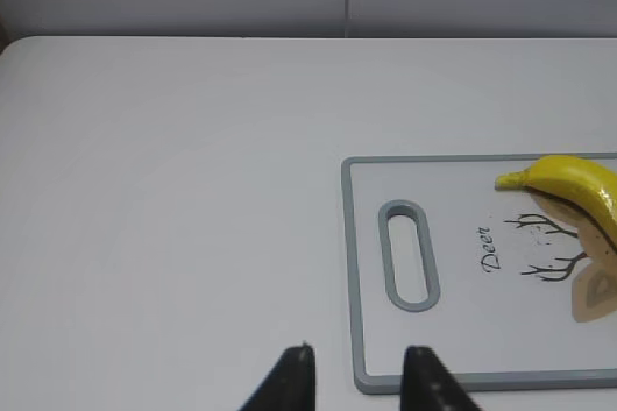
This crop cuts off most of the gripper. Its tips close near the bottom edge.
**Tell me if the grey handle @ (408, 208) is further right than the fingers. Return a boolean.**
true

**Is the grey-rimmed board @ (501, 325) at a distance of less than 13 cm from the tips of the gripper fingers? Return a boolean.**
false

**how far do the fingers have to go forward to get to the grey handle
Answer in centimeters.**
36.2

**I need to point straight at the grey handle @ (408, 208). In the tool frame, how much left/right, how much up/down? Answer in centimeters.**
right by 4.7, then down by 7.3

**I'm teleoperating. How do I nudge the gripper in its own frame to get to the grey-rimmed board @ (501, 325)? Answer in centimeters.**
right by 10.6, then down by 12.9, then forward by 26.1

